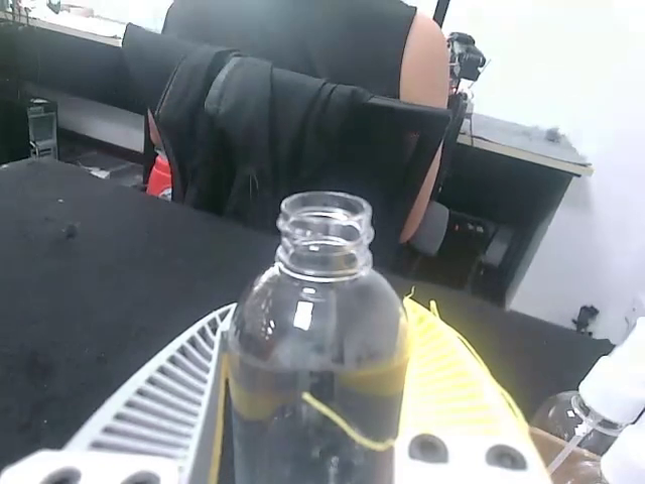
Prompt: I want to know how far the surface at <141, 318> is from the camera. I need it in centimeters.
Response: 33.6 cm.

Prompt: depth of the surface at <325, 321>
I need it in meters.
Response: 0.096 m.

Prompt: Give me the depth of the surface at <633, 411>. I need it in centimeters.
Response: 16.4 cm.

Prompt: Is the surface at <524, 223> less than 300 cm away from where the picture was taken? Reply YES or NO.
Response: YES.

